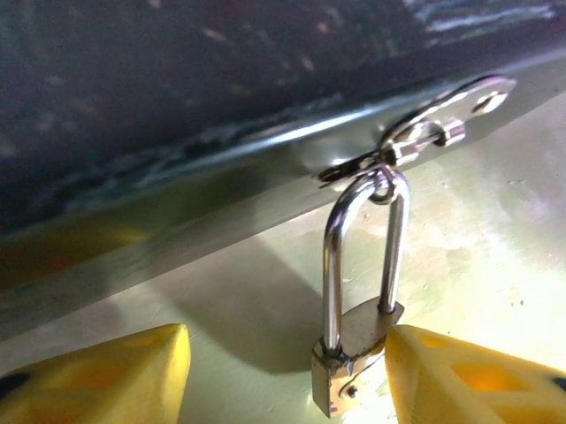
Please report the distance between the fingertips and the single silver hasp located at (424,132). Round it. 6 centimeters
